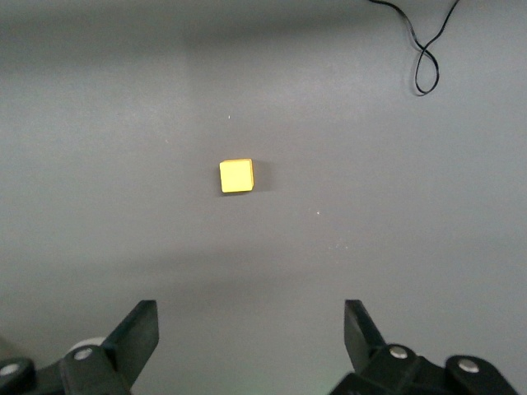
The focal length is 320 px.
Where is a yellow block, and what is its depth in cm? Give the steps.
Pixel: (235, 170)
Opposite edges: (235, 160), (238, 191)
Size in pixels = sqrt((238 - 235)^2 + (191 - 160)^2) = 31 px
Physical size: about 5.3 cm
Depth = focal length * physical size / size in pixels = 320 * 5.3 / 31 = 54.7 cm
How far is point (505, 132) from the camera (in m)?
0.557
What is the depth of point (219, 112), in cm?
56.1
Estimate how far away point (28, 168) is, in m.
0.585
